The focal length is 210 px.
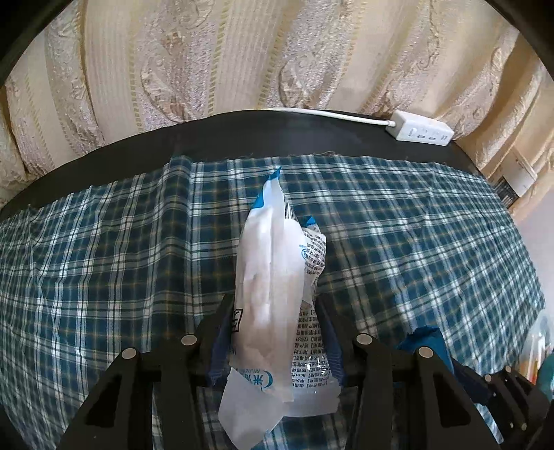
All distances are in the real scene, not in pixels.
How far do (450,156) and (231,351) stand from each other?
0.472 metres

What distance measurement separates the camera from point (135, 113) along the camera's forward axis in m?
0.190

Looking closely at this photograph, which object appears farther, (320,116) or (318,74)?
(320,116)

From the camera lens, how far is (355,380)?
61mm

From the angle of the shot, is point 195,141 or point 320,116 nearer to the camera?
point 195,141

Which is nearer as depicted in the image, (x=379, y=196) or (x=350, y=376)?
(x=350, y=376)

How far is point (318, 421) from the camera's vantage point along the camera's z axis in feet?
0.314

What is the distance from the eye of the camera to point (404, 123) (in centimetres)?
24.6

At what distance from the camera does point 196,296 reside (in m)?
0.130

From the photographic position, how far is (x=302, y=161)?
209 mm

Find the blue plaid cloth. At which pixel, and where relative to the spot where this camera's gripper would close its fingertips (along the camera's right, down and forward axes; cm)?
[104, 260], offset (-14.4, -2.1, 0.3)

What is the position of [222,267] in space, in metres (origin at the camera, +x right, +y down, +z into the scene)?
(-0.039, 0.016, 0.143)

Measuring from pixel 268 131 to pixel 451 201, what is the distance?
0.848 feet

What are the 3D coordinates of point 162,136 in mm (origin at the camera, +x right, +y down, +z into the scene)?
(-147, -135, 215)

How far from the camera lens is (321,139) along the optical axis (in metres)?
0.232

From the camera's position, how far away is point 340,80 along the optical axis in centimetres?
21.6

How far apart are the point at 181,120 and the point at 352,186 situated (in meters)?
0.232

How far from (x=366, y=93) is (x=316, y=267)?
0.289 metres

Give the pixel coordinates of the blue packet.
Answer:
(426,343)

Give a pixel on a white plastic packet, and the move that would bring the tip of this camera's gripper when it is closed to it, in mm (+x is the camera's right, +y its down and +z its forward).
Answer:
(270, 263), offset (-3, -25, -29)
